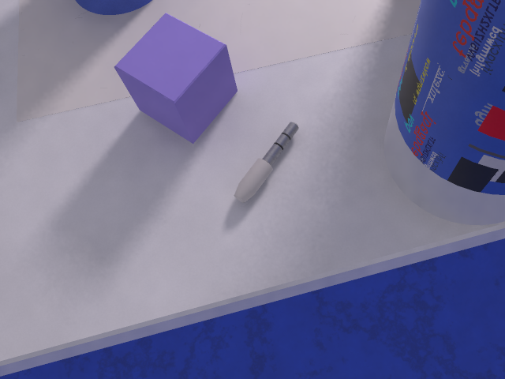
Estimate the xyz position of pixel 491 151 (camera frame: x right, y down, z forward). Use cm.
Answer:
(9.0, -1.4, 18.3)

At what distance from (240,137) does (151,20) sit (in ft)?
0.37

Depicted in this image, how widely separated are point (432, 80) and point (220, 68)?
0.404 feet

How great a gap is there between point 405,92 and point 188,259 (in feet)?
0.45

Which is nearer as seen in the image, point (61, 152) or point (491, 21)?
point (491, 21)

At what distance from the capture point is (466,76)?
0.526 feet

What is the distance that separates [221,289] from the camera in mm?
249

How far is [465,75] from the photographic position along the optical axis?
6.31 inches

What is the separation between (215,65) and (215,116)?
0.125 feet

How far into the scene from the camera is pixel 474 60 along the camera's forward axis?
15.3 cm

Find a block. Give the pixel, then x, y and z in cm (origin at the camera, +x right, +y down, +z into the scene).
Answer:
[178, 76], at (-3.8, -5.8, 25.2)

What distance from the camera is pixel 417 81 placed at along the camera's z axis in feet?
0.63

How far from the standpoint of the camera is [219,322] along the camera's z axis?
1.11m

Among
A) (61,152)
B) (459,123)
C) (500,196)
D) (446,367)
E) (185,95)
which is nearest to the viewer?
(459,123)

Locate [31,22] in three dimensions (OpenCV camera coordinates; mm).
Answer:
(-155, -117, 340)

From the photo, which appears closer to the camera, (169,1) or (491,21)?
(491,21)

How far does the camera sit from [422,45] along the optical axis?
0.586 ft

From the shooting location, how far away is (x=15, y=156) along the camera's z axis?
296 millimetres
